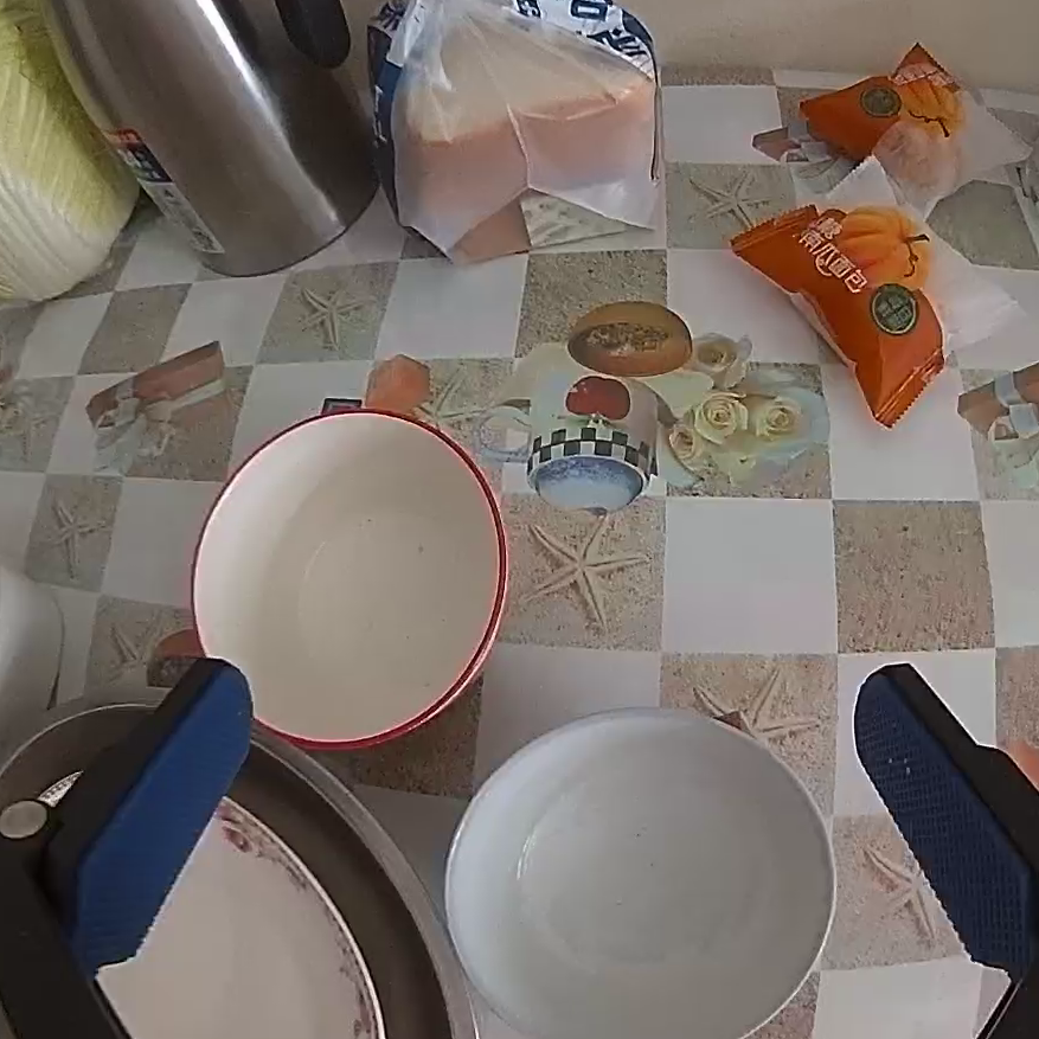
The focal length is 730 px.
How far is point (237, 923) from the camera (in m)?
0.213
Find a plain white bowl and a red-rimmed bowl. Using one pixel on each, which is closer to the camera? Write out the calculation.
Plain white bowl: at (641, 883), depth ≈ 21.6 cm
Red-rimmed bowl: at (352, 575), depth ≈ 29.0 cm
Comparison: 21.6 < 29.0
Answer: plain white bowl
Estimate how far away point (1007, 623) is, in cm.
24.1
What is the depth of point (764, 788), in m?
0.195
